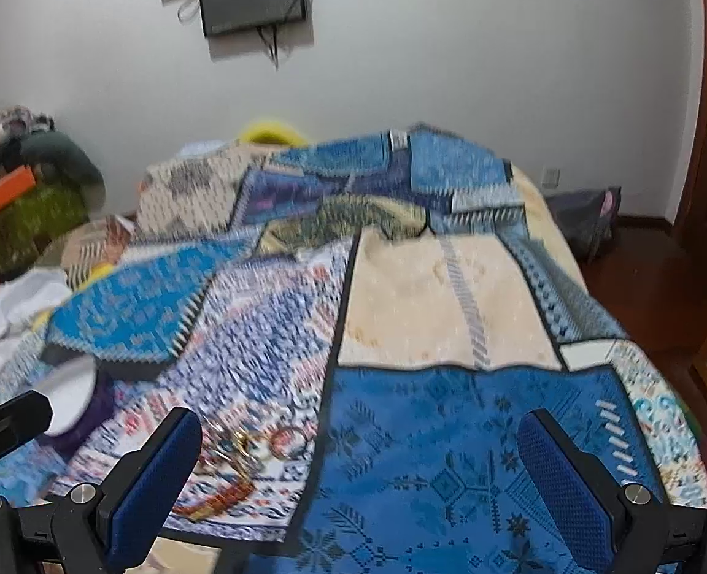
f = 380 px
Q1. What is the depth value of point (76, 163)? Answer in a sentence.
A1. The distance between the camera and point (76, 163) comes out to 133.1 centimetres.

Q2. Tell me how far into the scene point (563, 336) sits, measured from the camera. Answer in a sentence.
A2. Relative to the camera, point (563, 336) sits at a depth of 27.4 centimetres.

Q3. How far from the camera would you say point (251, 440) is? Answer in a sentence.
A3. The distance between the camera and point (251, 440) comes out to 20.3 centimetres.

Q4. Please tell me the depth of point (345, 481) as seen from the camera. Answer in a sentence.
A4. The camera sees point (345, 481) at a depth of 17.0 centimetres.

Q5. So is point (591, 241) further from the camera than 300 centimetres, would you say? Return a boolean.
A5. false

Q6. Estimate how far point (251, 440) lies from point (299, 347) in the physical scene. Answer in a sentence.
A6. The Euclidean distance from point (299, 347) to point (251, 440) measures 8.4 centimetres.

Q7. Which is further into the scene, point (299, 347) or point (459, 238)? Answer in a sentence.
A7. Of point (299, 347) and point (459, 238), the camera is farther from point (459, 238).

